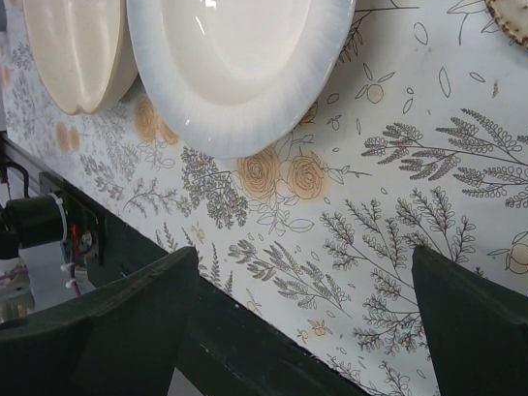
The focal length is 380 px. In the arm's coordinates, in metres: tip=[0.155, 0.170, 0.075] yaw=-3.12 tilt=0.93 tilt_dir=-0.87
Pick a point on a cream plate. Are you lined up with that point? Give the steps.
Cream plate: pixel (74, 7)
Where the gripper would land if lowered vertically: (386, 224)
Offset right in the image ≈ -0.273 m
Offset up in the image ≈ 0.149 m
Image right, in the arm's axes = (cos(yaw), sin(yaw)) = (cos(-3.12), sin(-3.12)) = (-1.000, -0.022)
Image up, in the arm's axes = (-sin(yaw), cos(yaw)) = (0.022, -1.000)
Move = offset right × image right + offset up × image up = -0.273 × (-1.000, -0.022) + 0.149 × (0.022, -1.000) = (0.276, -0.143) m
Target = tip + move = (0.155, 0.170) + (0.276, -0.143) = (0.431, 0.027) m
Length of the move = √(0.276² + (-0.143)²) = 0.311 m
Lined up (within 0.02 m)? 0.311 ≥ 0.02, so no
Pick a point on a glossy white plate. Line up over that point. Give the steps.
Glossy white plate: pixel (237, 46)
Where the gripper would land if lowered vertically: (386, 224)
Offset right in the image ≈ -0.098 m
Offset up in the image ≈ 0.097 m
Image right, in the arm's axes = (cos(yaw), sin(yaw)) = (cos(-3.12), sin(-3.12)) = (-1.000, -0.022)
Image up, in the arm's axes = (-sin(yaw), cos(yaw)) = (0.022, -1.000)
Move = offset right × image right + offset up × image up = -0.098 × (-1.000, -0.022) + 0.097 × (0.022, -1.000) = (0.100, -0.095) m
Target = tip + move = (0.155, 0.170) + (0.100, -0.095) = (0.255, 0.075) m
Length of the move = √(0.100² + (-0.095)²) = 0.138 m
Already lined up (within 0.02 m)? 0.138 ≥ 0.02, so no
